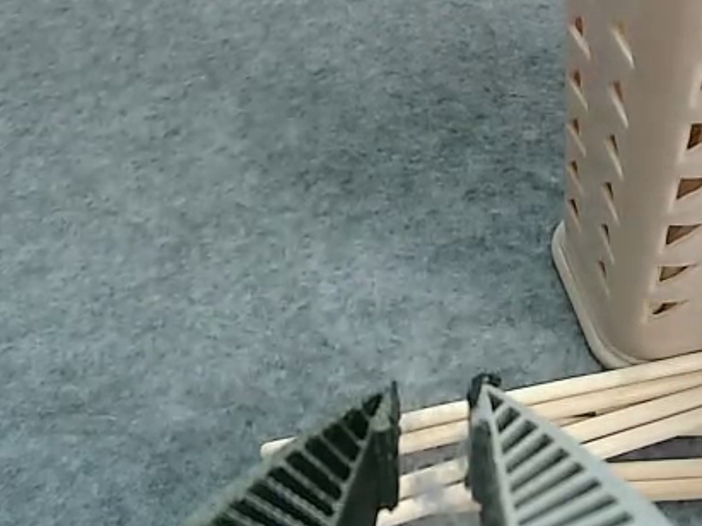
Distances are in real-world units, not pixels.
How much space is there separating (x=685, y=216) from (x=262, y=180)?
0.593ft

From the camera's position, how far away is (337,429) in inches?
4.99

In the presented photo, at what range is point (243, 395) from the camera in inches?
9.73

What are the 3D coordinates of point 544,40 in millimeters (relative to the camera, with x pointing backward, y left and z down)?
(-344, -87, -100)

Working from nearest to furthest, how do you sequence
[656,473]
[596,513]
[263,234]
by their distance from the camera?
[596,513] → [656,473] → [263,234]

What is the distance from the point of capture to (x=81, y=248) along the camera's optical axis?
304 mm

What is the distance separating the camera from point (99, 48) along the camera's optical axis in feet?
1.294

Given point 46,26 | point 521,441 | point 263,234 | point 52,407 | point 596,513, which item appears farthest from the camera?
point 46,26

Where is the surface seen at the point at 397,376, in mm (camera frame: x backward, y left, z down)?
(-241, -14, 36)

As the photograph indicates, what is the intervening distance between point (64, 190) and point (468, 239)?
6.64 inches

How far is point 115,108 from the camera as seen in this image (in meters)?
0.360

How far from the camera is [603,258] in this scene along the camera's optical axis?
0.209 m

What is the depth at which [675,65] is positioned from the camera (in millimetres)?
143

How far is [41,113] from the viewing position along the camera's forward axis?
1.200ft

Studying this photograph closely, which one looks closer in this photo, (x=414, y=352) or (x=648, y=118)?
(x=648, y=118)

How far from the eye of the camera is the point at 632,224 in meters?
0.185

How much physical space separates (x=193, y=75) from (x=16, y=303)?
0.135 m

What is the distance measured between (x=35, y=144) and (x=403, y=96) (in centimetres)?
16.1

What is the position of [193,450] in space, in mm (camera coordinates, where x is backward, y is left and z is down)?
(-237, 47, 56)

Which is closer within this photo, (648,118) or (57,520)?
(648,118)

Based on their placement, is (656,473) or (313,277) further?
(313,277)

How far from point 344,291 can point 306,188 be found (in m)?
0.056

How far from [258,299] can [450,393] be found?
3.07 inches
